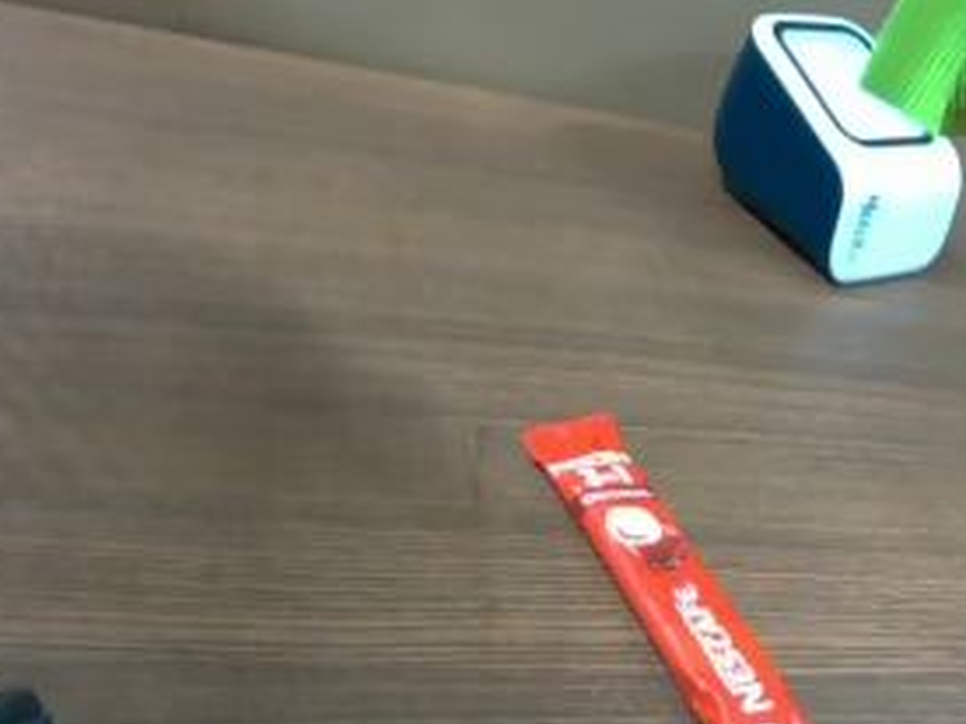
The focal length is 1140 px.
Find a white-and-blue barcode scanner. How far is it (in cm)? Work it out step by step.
Location: (838, 169)
Edges: (739, 61), (944, 241)
Size in pixels = √((944 − 739)² + (241 − 61)²) = 273 px
True size ≈ 13.4 cm
Depth = focal length × true size / size in pixels = 1140 × 13.4 / 273 = 56.0 cm
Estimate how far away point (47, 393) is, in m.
0.339
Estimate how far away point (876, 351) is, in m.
0.505
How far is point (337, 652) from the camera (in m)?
0.294
